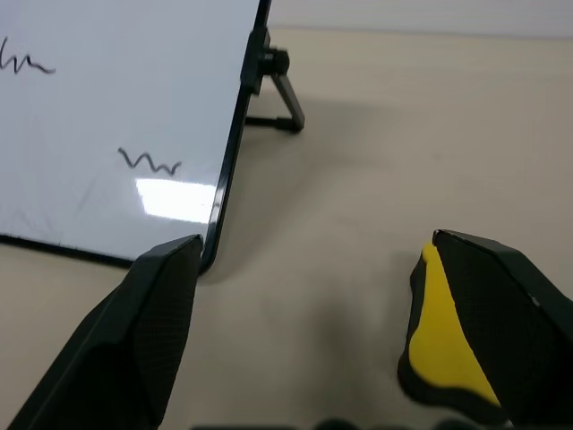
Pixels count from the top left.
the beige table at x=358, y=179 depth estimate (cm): 23
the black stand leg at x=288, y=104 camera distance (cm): 22
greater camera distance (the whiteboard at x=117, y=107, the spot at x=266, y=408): whiteboard at x=117, y=107
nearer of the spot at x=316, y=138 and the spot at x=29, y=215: spot at x=29, y=215
